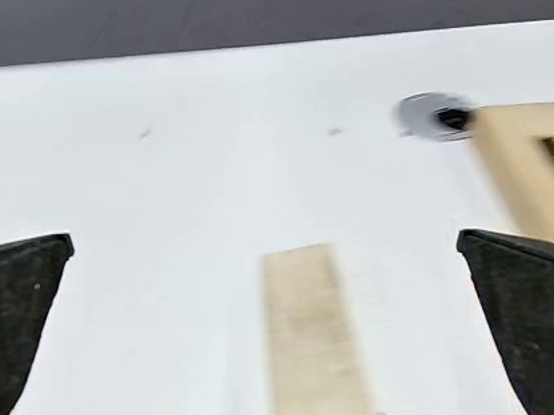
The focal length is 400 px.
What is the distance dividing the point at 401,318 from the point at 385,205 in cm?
8.2

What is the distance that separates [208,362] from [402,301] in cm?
9.9

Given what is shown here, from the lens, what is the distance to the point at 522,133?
0.250m

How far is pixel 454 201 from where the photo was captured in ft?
0.804

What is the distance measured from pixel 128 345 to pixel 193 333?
31 millimetres

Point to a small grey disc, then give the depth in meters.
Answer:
[438, 116], 0.311 meters

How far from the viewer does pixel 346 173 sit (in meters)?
0.276

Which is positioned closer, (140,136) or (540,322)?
(540,322)

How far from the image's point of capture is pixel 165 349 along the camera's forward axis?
0.627 feet

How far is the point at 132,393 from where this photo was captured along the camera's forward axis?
17.7cm

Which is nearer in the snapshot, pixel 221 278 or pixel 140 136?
pixel 221 278

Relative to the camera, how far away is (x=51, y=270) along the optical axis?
9.0cm

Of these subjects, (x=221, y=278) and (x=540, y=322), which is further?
(x=221, y=278)

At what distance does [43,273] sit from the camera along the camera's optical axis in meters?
0.087

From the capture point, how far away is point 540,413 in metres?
0.068

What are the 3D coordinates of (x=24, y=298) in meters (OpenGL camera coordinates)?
(-0.050, -0.018, -0.081)

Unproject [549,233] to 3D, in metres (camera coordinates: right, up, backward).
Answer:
(0.131, -0.013, -0.190)

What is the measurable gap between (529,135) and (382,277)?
0.440 feet
